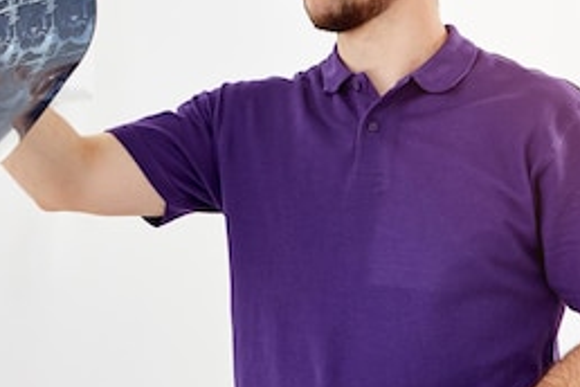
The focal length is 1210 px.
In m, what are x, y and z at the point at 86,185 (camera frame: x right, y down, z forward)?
(-0.27, -0.01, 1.62)

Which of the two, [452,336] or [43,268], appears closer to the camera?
[452,336]

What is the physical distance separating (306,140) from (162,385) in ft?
2.98

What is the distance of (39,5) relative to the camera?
0.83m

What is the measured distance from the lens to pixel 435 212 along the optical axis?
157 cm

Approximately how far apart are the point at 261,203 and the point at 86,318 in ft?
2.39

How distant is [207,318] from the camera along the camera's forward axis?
250cm

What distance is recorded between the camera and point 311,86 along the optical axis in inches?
69.5

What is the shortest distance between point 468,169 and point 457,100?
0.38 ft

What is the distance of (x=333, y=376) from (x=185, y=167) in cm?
37

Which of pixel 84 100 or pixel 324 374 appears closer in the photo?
pixel 324 374

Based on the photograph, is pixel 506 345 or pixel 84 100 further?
pixel 84 100

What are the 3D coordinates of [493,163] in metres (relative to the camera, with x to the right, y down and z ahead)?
(0.26, -0.04, 1.60)

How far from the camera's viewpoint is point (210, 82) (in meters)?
2.50

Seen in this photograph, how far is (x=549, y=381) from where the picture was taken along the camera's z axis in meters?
1.52

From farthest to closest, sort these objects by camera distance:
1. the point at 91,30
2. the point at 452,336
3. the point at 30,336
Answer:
1. the point at 30,336
2. the point at 452,336
3. the point at 91,30

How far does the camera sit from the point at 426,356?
5.06 feet

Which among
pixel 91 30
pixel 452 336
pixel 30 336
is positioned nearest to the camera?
pixel 91 30

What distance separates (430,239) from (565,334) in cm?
177

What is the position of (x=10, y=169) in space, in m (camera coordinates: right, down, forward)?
(-0.36, -0.03, 1.53)

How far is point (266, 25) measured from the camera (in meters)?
2.63

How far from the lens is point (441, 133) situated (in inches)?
64.1

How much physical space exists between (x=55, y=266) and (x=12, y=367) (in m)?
0.20
